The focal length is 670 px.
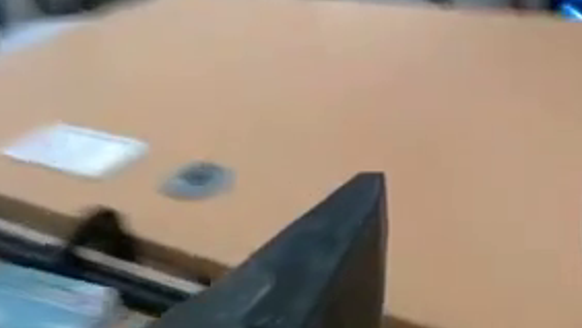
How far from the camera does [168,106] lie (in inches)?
39.82

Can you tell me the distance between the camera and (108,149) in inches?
36.05

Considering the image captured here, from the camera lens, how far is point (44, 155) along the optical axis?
0.936 metres

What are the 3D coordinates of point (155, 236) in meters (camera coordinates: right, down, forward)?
(-0.131, 0.070, 0.726)

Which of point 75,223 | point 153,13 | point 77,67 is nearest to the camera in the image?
point 75,223

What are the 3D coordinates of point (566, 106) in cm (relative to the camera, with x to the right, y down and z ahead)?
(34.8, -7.1, 80.3)

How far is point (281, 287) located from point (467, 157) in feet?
2.291

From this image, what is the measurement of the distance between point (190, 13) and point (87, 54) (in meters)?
0.238

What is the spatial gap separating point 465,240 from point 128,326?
29.8 cm

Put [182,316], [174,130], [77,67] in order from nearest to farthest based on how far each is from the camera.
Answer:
[182,316], [174,130], [77,67]

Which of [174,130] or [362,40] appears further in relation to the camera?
[362,40]

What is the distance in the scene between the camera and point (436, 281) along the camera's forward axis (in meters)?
0.579

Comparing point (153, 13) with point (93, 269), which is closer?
point (93, 269)

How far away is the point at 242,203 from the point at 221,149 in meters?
0.137

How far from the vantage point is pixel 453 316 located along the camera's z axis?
0.540 meters

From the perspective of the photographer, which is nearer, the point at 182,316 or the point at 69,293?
the point at 182,316

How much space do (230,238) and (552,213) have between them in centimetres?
31.7

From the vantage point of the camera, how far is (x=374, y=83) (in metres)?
0.957

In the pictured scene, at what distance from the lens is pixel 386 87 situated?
94.3 centimetres

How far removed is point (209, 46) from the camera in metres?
1.212

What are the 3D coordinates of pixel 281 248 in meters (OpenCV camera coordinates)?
(-0.001, 0.010, 0.080)

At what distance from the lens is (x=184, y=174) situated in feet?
2.710

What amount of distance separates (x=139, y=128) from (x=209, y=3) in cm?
57.9
